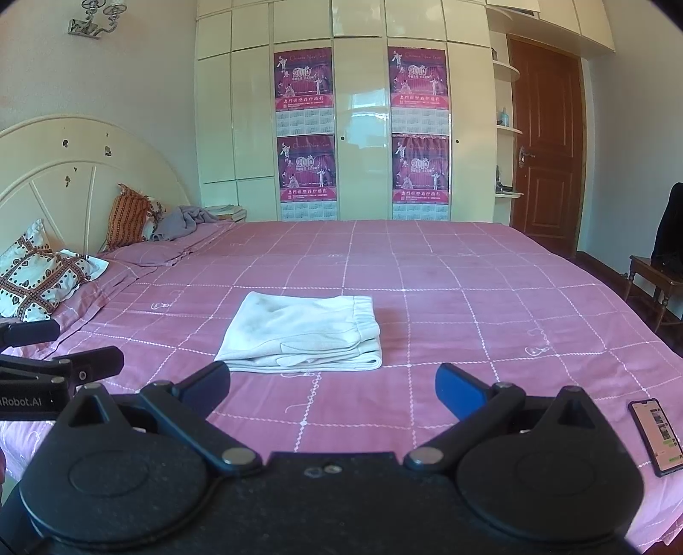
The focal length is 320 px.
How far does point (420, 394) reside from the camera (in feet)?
1.498

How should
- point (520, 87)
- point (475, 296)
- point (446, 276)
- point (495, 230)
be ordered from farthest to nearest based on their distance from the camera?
point (520, 87) > point (495, 230) > point (446, 276) > point (475, 296)

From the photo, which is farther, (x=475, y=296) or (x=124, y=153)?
(x=124, y=153)

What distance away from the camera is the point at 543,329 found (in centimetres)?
58.5

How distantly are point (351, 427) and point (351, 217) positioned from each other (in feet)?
6.107

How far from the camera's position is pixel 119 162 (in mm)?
1167

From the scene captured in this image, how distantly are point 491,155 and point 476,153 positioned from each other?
11.8cm

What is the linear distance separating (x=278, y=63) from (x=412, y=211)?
4.505 ft

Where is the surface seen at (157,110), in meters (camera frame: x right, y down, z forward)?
(-1.051, -1.057, 1.421)

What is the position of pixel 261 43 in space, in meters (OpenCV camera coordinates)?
(-0.516, -1.672, 1.627)

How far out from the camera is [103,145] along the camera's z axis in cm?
103.8

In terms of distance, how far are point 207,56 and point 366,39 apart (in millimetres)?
1104

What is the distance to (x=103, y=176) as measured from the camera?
107.6 cm

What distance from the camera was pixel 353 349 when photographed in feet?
1.753

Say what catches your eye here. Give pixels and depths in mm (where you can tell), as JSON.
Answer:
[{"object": "crumpled grey cloth", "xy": [184, 222], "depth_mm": 1406}, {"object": "phone", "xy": [655, 436]}, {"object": "cream headboard", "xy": [86, 171], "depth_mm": 964}, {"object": "brown door", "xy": [547, 137], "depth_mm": 2110}, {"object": "cream wardrobe", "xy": [256, 128], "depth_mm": 1905}, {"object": "pants", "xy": [301, 333], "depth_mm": 564}]

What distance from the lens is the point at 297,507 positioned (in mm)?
45

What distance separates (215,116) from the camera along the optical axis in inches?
73.46

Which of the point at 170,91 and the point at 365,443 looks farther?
the point at 170,91
